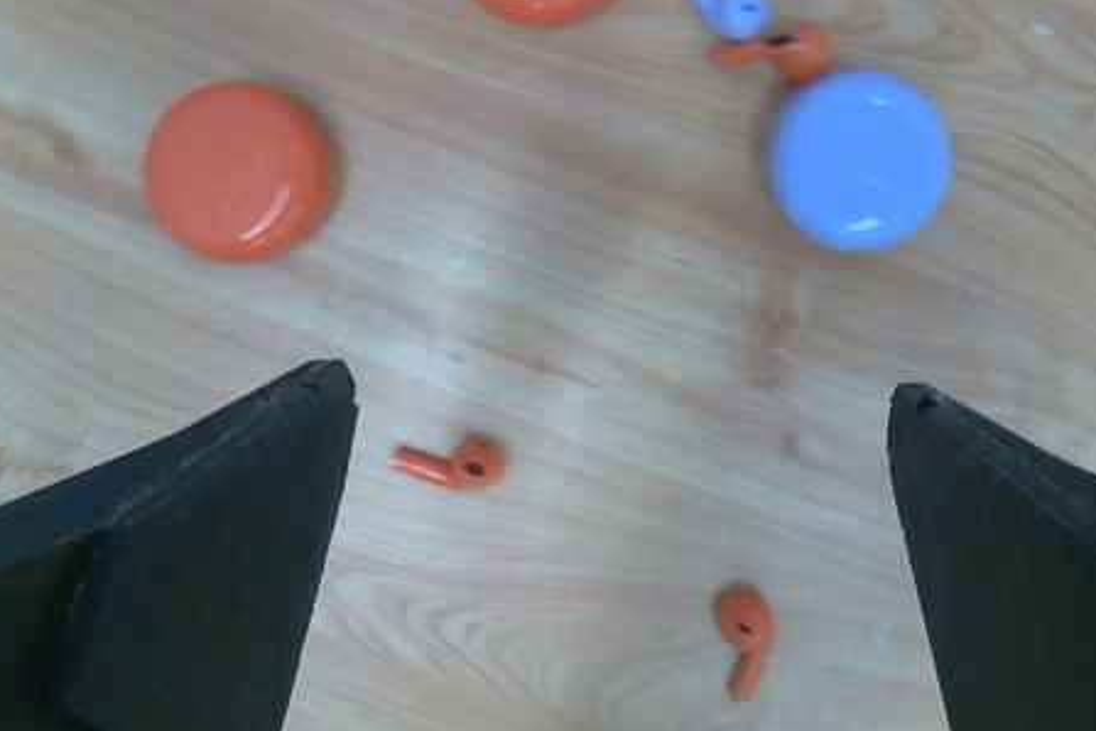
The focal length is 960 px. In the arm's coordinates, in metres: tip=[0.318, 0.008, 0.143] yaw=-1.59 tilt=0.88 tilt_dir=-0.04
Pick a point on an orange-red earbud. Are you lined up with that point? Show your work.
Orange-red earbud: pixel (746, 624)
Going straight down, the gripper lands at: (607, 347)
Offset right in the picture: about 0.042 m
Offset up in the picture: about -0.078 m
Picture right, in the arm's axes = (cos(yaw), sin(yaw)) = (cos(-1.59), sin(-1.59)) = (-0.019, -1.000)
Picture up, in the arm's axes = (-sin(yaw), cos(yaw)) = (1.000, -0.019)
Move = offset right * picture right + offset up * picture up = 0.042 * (-0.019, -1.000) + (-0.078) * (1.000, -0.019) = (-0.079, -0.041) m
New position = tip + move = (0.318, 0.008) + (-0.079, -0.041) = (0.239, -0.033) m
Distance to move = sqrt((-0.079)^2 + (-0.041)^2) = 0.089 m
Lined up (within 0.02 m)? 0.089 >= 0.02, so no
